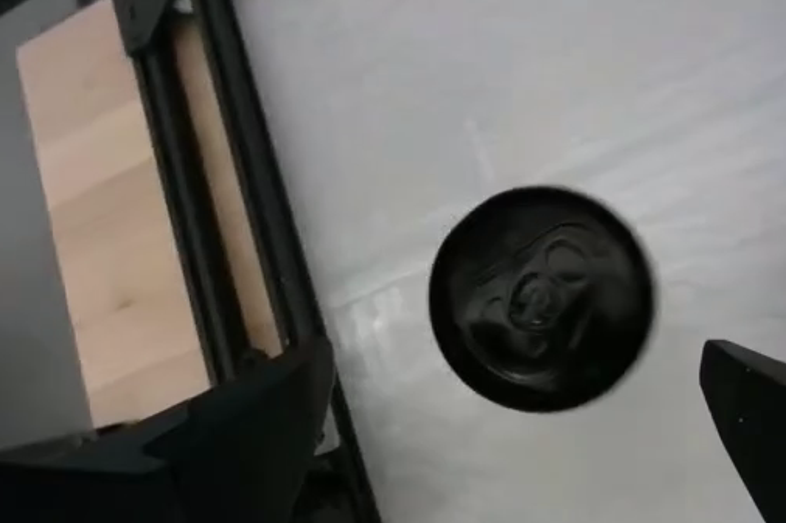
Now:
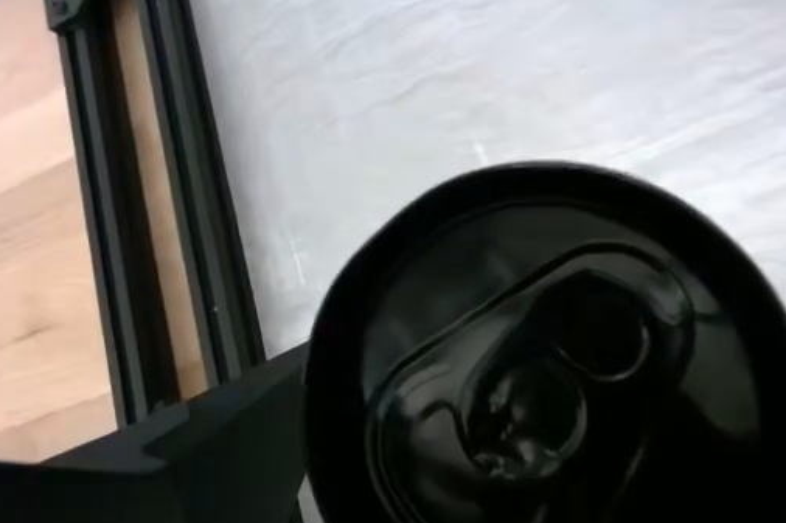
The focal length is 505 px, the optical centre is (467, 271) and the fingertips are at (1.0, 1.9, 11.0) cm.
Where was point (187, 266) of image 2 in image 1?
[257, 248]
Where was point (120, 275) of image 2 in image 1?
[200, 256]
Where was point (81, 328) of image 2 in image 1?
[166, 300]
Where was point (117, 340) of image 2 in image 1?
[202, 307]
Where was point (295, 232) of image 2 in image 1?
[339, 217]
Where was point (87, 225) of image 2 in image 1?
[169, 214]
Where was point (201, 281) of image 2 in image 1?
[269, 260]
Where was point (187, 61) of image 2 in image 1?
[244, 80]
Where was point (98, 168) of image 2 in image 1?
[176, 168]
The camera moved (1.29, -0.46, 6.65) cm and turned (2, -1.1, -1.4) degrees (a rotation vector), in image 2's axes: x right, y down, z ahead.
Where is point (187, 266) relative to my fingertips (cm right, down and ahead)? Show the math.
In image 1: (257, 248)
Lens distortion: small
With the camera's turn undone = (257, 248) rotated by (-2, 1.1, 1.4) degrees = (269, 261)
Disparity in x = 269 - 187 = 82 px
Pixels from centre = 269 - 467 = -198 px
Depth = (focal length * move right - pixels from centre * move ahead) / disparity = (505 * 1.29 - (-198) * 6.65) / 82 = (651.45 - (-1316.7)) / 82 = 1968.15 / 82 = 24.0 cm
Right of the camera = (x - centre x) * depth / focal length = (187 - 467) * 24.0 / 505 = -13.3 cm
Down from the camera = (y - centre y) * depth / focal length = (266 - 271) * 24.0 / 505 = -0.2 cm
From the fingertips = (right, down, depth) - fingertips = (-13.3, -0.2, 24.0) - (1.0, 1.9, 11.0) = (-14.3, -2.1, 13.0) cm
Would the fingertips close on that exact spot? no
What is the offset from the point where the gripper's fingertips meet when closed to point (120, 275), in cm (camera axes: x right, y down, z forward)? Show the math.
In image 1: (200, 256)
Lens distortion: small
With the camera's turn undone = (200, 256) rotated by (-2, 1.1, 1.4) degrees = (213, 267)
Disparity in x = 213 - 120 = 93 px
Pixels from centre = 213 - 467 = -254 px
Depth = (focal length * move right - pixels from centre * move ahead) / disparity = (505 * 1.29 - (-254) * 6.65) / 93 = (651.45 - (-1689.1)) / 93 = 2340.55 / 93 = 25.2 cm
Right of the camera ≈ -17.5 cm
Down from the camera ≈ 0.2 cm
From the fingertips = (right, down, depth) - fingertips = (-17.5, 0.2, 25.2) - (1.0, 1.9, 11.0) = (-18.5, -1.7, 14.2) cm
Would the fingertips close on that exact spot? no
